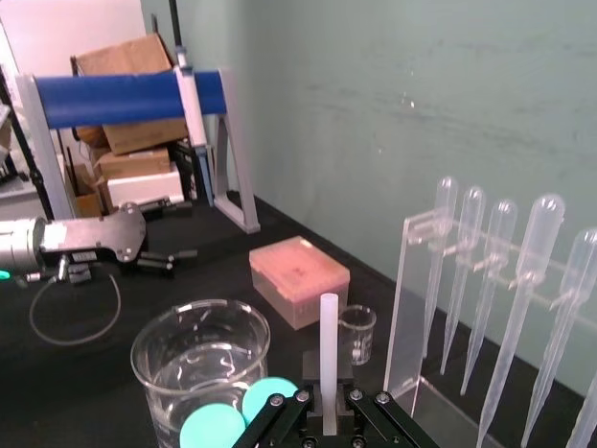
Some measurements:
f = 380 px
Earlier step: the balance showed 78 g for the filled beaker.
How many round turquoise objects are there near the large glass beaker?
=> There are two round turquoise objects.
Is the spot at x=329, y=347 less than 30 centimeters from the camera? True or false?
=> true
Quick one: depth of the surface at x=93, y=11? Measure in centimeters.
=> ~217.3 centimeters
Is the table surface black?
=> Yes, the table surface is black.
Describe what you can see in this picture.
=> A gripper holds a white stick over a black table with glass beakers, turquoise discs, a pinkish-orange plastic box and a clear rack of plastic pipettes, with another robot arm and cardboard boxes behind.
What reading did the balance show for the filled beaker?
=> 78 g
